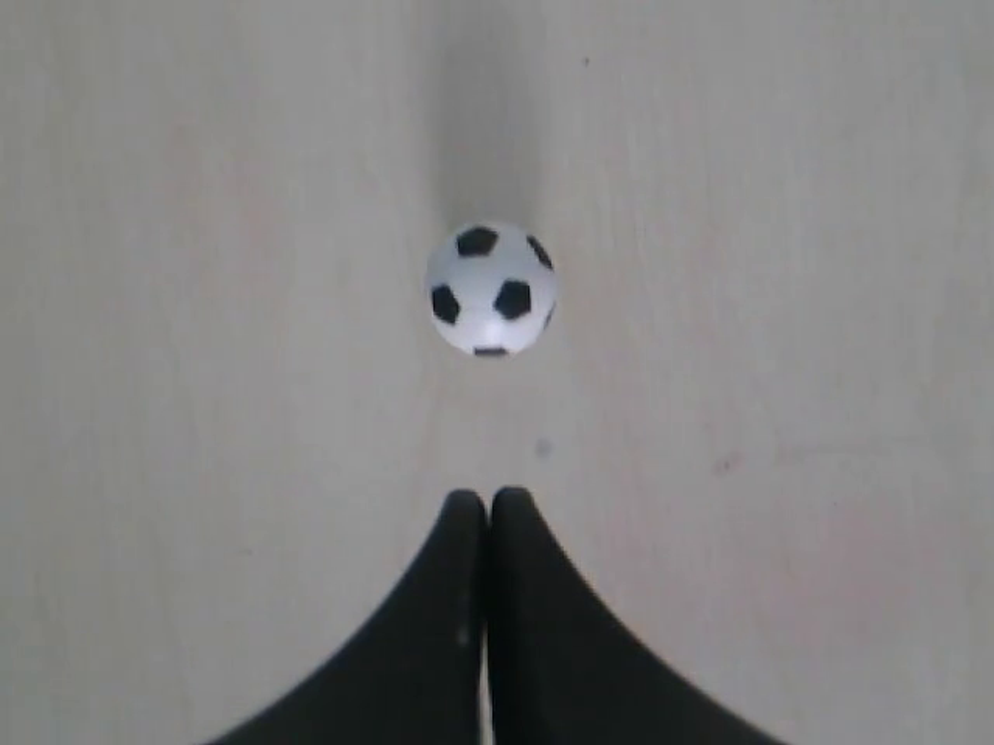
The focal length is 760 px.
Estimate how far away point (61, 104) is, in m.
0.232
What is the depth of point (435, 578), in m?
0.088
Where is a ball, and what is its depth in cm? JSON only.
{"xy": [491, 275], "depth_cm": 18.6}
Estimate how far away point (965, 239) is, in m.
0.210
